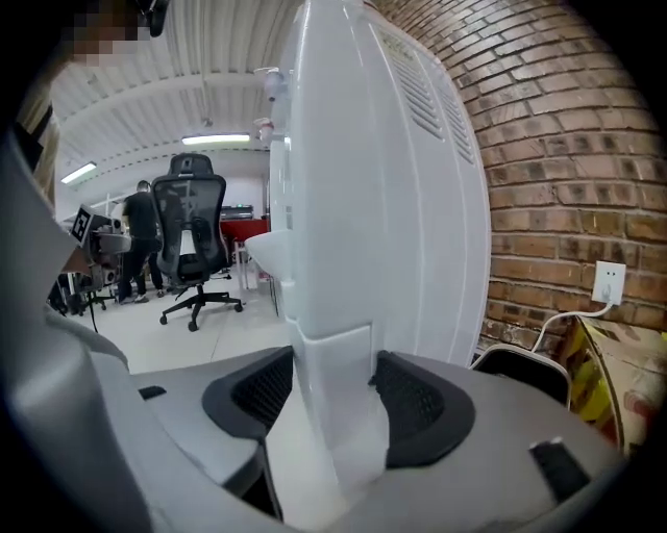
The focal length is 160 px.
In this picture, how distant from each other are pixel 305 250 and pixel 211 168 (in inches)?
51.41

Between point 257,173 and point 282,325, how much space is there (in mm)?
3666

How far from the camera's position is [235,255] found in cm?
128.3

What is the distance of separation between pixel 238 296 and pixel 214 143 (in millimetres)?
3048

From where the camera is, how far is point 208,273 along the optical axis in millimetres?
880

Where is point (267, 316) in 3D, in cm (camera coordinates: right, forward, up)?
(-50.2, 104.5, -36.1)

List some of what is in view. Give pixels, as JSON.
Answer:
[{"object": "door", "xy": [336, 415]}]

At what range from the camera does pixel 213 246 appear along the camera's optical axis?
0.912 metres

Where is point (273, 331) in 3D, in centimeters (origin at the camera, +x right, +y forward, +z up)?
(-38.3, 86.6, -39.0)

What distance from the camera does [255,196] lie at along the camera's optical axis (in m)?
3.258

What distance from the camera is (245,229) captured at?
1223mm

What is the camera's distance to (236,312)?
1.080 metres

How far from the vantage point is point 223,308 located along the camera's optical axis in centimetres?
113.3

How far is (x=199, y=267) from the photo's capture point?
0.831 meters
